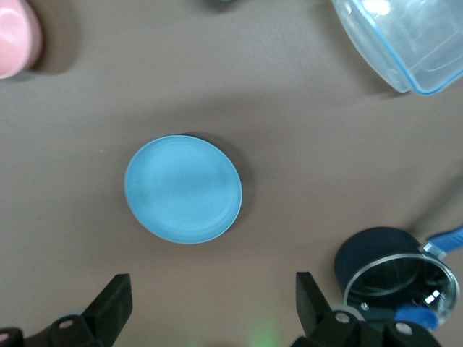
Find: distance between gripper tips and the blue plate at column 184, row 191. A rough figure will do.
14 inches

